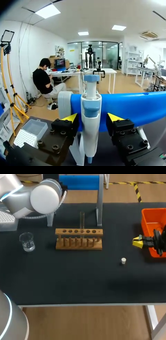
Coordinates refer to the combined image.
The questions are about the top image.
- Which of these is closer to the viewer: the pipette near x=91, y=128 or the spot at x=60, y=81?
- The pipette near x=91, y=128
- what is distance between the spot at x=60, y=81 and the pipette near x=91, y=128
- 312 cm
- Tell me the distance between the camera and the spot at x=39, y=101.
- 190 cm
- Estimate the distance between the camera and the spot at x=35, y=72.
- 117 cm
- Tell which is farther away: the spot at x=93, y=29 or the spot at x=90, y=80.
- The spot at x=93, y=29
